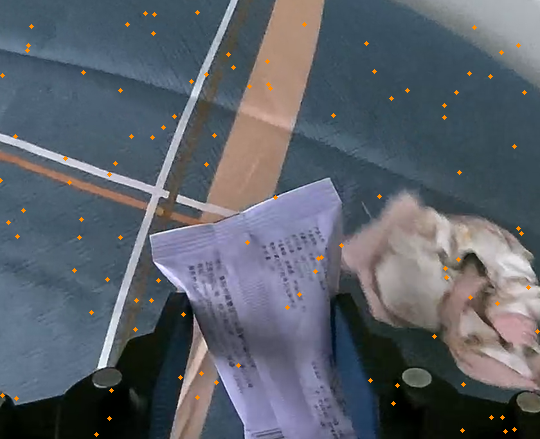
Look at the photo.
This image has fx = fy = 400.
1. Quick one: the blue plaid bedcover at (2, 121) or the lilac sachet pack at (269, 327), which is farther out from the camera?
blue plaid bedcover
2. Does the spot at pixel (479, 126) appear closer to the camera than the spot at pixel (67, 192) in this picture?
No
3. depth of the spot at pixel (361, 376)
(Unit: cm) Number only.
8.4
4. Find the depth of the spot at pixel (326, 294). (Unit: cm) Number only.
11.4
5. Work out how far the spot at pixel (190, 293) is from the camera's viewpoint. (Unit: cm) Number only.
11.5
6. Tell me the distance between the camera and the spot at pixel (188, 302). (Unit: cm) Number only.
11.5
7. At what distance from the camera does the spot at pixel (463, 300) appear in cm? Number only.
13.0
